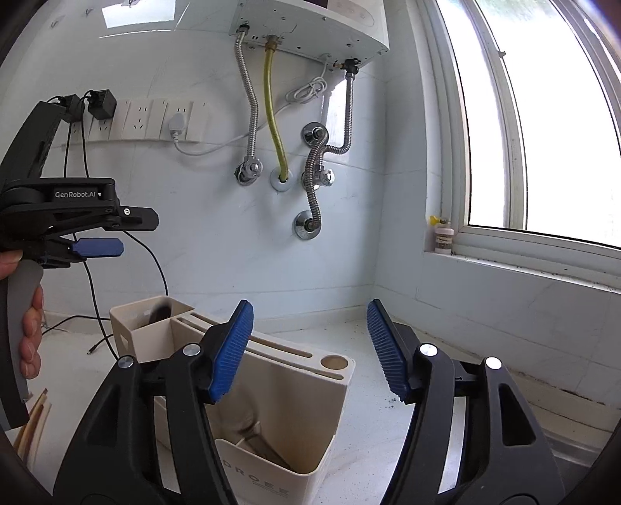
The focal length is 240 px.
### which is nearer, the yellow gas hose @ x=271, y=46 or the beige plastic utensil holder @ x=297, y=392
beige plastic utensil holder

